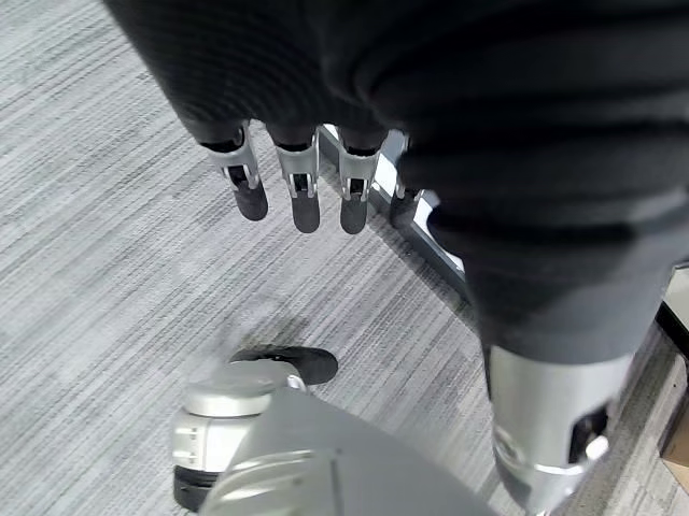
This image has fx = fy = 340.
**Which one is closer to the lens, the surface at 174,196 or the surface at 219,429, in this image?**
the surface at 219,429

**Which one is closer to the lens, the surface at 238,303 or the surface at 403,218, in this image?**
the surface at 403,218

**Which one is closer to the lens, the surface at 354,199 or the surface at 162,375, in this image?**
the surface at 354,199

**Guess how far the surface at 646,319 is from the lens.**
6.5 cm

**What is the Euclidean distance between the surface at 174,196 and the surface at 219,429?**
42.3 cm

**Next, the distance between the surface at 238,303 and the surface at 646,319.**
54.2 cm

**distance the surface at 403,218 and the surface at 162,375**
48.9 cm

